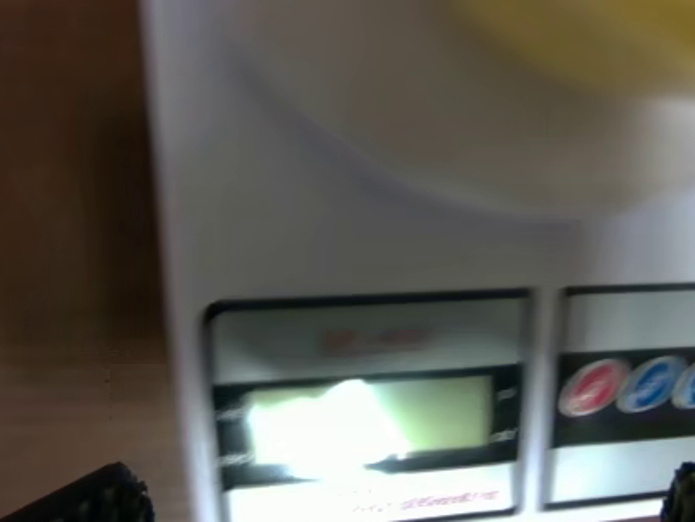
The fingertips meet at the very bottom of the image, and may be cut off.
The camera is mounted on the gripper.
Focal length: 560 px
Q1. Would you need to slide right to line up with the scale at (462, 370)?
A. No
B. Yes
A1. B

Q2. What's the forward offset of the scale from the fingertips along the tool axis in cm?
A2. 3.1 centimeters

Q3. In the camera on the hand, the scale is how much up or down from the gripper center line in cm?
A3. 0.8 centimeters up

